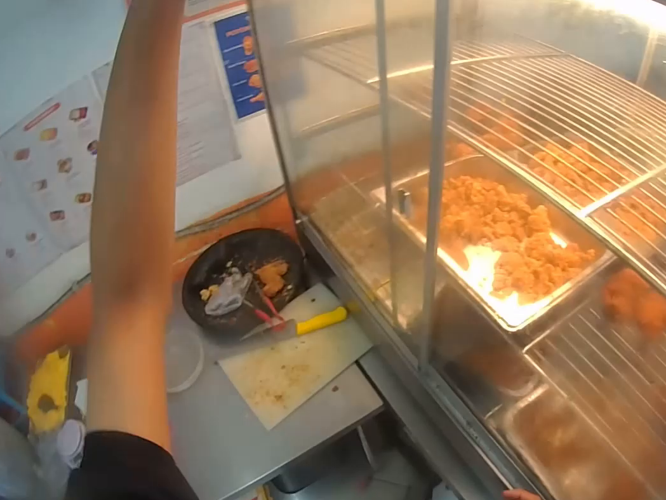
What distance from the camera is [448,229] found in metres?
0.58

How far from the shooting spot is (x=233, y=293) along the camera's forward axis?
3.277 feet

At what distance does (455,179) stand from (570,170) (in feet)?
0.79

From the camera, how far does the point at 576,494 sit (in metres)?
0.42

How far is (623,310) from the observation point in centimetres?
43.5

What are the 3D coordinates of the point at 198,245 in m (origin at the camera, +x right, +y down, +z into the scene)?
(-0.439, -0.025, 1.222)

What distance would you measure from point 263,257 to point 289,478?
2.790 feet

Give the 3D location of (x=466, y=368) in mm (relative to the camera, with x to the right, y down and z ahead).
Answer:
(258, 228, 701)

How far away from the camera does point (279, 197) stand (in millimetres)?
1255

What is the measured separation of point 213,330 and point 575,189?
915 millimetres

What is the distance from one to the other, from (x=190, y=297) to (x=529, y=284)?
89.4 cm

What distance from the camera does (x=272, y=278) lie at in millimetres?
1058

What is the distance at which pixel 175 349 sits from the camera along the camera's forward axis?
0.97 meters

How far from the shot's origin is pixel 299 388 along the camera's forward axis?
854mm

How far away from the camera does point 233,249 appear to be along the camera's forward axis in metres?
1.22

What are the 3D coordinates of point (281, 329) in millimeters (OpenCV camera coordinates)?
(-131, 194, 958)
